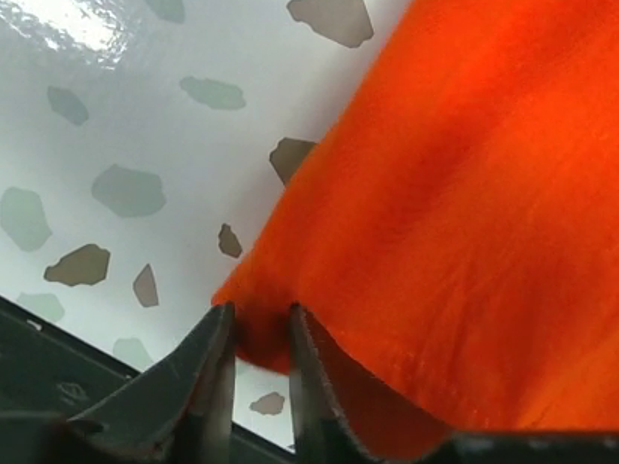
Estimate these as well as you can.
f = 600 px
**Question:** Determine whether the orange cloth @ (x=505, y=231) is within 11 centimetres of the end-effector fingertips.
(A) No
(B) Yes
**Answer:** B

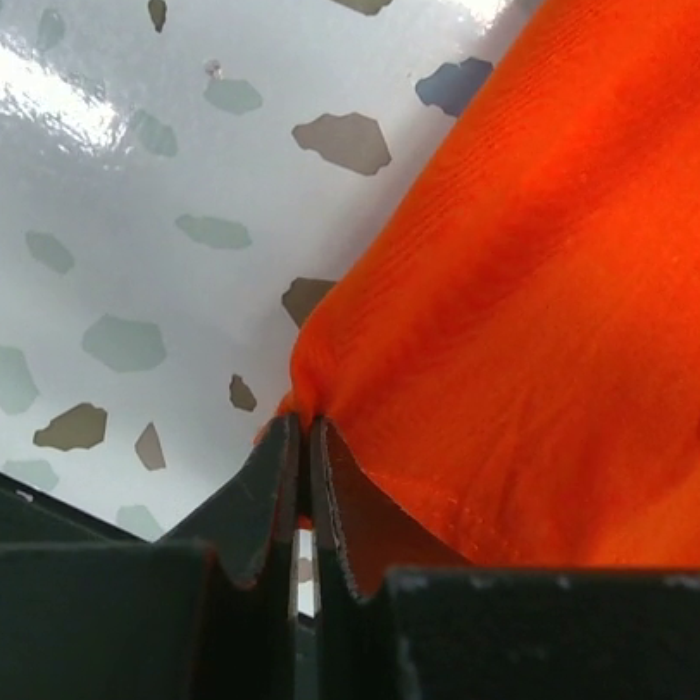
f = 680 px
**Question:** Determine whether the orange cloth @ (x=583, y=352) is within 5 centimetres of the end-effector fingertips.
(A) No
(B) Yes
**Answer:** A

